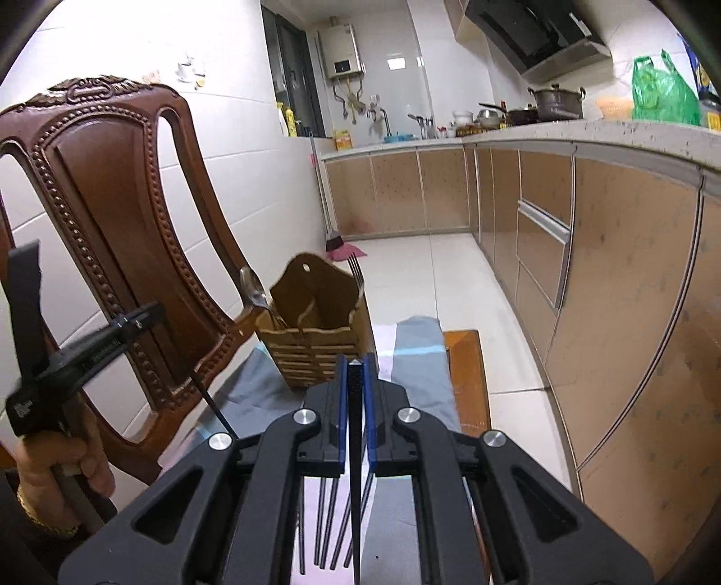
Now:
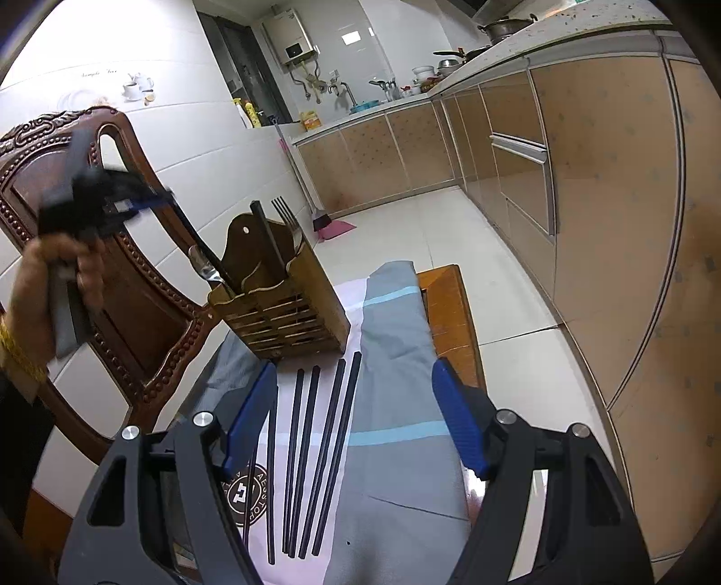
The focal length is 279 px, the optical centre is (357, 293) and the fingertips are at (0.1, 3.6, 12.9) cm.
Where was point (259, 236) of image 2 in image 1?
[320, 278]
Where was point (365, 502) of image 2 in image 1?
[394, 525]
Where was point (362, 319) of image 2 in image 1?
[392, 367]
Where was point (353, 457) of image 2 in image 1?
[383, 487]
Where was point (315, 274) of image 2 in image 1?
[365, 323]
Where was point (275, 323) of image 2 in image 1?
[318, 360]
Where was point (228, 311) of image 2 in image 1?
[271, 339]
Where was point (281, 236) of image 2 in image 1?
[345, 286]
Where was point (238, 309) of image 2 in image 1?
[283, 340]
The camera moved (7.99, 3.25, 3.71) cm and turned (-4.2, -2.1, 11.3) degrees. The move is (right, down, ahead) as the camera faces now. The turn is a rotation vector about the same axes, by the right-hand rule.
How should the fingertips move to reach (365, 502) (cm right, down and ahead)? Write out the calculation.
Same point in image 1: (394, 525)
Lens distortion: too large to triangulate
Depth ≈ 17.9 cm
Right of the camera ≈ 0.7 cm
Down from the camera ≈ 17.1 cm
From the fingertips = (right, down, depth) − fingertips = (0.7, 17.1, 17.9) − (0.1, 3.6, 12.9) = (0.6, 13.5, 5.0) cm
Would the fingertips close on that exact spot? no
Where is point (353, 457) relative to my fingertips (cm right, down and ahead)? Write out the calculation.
Same point in image 1: (383, 487)
Lens distortion: too large to triangulate
Depth ≈ 22.1 cm
Right of the camera ≈ -0.3 cm
Down from the camera ≈ 15.0 cm
From the fingertips = (right, down, depth) − fingertips = (-0.3, 15.0, 22.1) − (0.1, 3.6, 12.9) = (-0.4, 11.4, 9.2) cm
Would the fingertips close on that exact spot? no
